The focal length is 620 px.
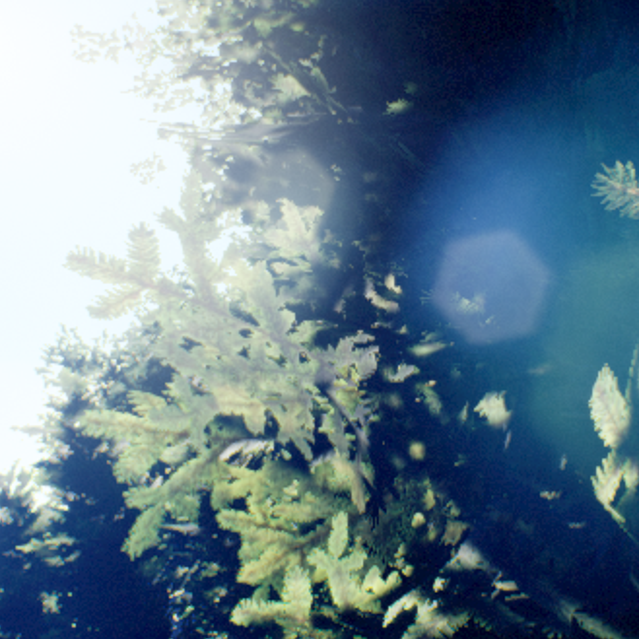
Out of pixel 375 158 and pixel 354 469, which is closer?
pixel 354 469

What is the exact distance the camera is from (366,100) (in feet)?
22.0

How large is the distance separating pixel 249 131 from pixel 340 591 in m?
4.26

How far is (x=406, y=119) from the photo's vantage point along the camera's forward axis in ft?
20.1

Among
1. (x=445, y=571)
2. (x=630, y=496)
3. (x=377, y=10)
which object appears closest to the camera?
(x=630, y=496)

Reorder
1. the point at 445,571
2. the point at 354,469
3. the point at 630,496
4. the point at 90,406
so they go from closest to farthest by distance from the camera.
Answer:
the point at 630,496 → the point at 445,571 → the point at 354,469 → the point at 90,406

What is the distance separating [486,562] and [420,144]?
4.55 m

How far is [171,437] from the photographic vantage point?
652cm

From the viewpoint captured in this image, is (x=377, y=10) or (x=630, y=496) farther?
(x=377, y=10)

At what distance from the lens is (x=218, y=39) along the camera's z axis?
9017mm

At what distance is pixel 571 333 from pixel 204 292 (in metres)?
2.75

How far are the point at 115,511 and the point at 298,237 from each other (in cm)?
2068

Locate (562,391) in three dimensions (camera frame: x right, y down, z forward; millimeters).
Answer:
(1735, 494, 4390)

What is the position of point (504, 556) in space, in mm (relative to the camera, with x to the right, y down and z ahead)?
(1124, 1397, 3885)

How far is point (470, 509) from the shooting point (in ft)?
26.0

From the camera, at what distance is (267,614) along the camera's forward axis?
4.20 meters

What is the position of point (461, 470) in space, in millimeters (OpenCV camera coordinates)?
(1404, 1439, 6223)

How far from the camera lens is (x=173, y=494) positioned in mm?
6421

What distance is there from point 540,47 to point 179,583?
2227 centimetres

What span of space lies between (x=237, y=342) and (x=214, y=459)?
1780 mm

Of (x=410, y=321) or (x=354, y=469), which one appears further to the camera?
(x=354, y=469)

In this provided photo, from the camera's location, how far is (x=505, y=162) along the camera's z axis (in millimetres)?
5464

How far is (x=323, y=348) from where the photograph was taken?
18.0 feet
